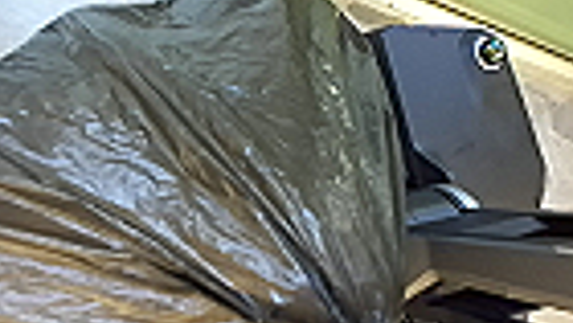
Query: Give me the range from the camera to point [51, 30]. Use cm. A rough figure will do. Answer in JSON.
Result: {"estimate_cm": 22}
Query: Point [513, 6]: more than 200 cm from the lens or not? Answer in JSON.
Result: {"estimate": false}
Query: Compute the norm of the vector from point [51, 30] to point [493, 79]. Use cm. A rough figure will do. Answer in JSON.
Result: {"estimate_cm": 60}
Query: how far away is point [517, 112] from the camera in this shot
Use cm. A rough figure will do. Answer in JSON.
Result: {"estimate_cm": 60}
